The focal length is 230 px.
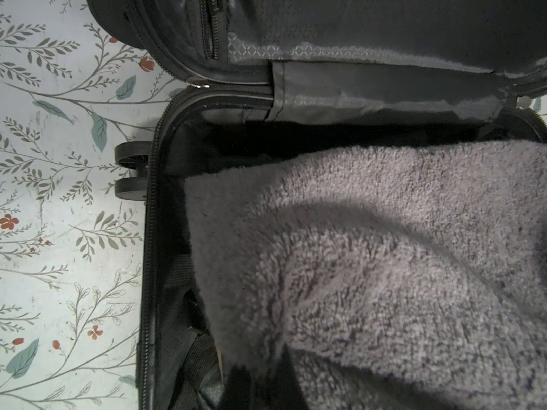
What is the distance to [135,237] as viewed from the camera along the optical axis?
0.752 ft

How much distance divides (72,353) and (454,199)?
1.127 feet

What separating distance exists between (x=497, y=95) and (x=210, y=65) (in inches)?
9.70

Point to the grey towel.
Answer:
(393, 265)

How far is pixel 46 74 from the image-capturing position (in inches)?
8.83

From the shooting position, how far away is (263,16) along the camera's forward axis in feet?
0.468

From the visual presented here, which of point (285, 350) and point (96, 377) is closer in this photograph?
point (285, 350)

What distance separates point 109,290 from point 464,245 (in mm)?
297

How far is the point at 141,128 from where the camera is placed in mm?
242

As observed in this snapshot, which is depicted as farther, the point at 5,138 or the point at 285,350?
the point at 5,138

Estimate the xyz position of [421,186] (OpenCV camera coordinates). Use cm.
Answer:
(10.1, -1.2, 16.5)

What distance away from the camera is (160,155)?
0.447ft

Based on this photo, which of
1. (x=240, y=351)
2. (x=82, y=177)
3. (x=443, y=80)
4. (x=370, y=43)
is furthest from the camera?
(x=82, y=177)

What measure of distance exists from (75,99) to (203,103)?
0.186 meters

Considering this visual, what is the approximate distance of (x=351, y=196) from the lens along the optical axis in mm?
151

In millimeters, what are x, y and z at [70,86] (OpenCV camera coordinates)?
(-213, -116, 229)

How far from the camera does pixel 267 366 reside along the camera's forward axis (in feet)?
0.229

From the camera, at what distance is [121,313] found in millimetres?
219
